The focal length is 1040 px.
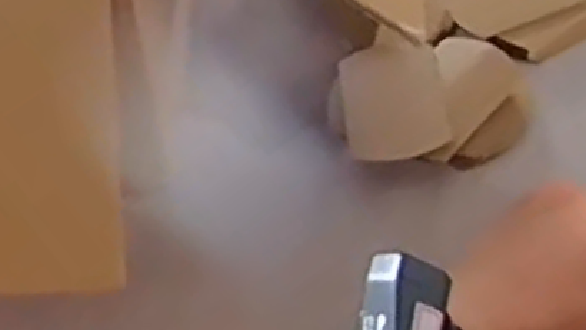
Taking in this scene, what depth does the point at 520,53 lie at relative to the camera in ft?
2.143

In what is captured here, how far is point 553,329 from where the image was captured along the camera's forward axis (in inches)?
18.25

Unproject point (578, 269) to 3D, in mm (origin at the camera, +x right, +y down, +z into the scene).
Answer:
(127, 47, 459)

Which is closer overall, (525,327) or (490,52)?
(525,327)

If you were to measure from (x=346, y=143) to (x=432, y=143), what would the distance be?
51 millimetres

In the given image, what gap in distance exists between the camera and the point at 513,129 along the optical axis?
0.610m

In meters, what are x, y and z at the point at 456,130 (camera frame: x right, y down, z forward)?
(0.094, -0.020, 0.595)

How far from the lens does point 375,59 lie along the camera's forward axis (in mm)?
637

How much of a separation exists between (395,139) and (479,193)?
0.058 metres

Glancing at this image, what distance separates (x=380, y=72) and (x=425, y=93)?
33 millimetres

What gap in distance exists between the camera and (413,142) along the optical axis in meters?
0.596

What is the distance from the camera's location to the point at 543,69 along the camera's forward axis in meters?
0.642

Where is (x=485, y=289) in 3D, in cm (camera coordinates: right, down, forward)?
(8.6, 5.6, 46.3)

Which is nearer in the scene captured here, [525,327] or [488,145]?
[525,327]

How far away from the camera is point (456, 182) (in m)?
0.597

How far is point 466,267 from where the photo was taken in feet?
1.541

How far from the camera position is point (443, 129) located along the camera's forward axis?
0.596 metres

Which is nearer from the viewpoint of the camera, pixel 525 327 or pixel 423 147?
pixel 525 327

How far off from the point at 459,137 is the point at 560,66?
99 mm

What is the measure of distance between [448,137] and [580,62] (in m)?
0.115

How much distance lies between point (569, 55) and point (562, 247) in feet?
0.707
